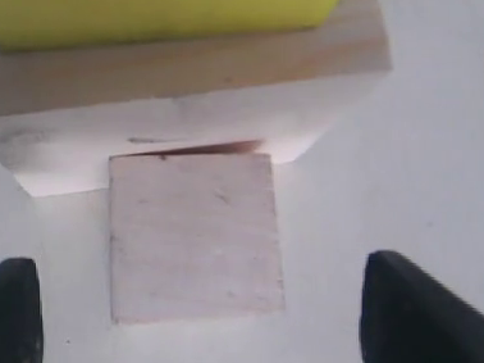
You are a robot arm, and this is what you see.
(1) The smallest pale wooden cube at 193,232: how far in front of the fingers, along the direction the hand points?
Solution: approx. 2.7 centimetres
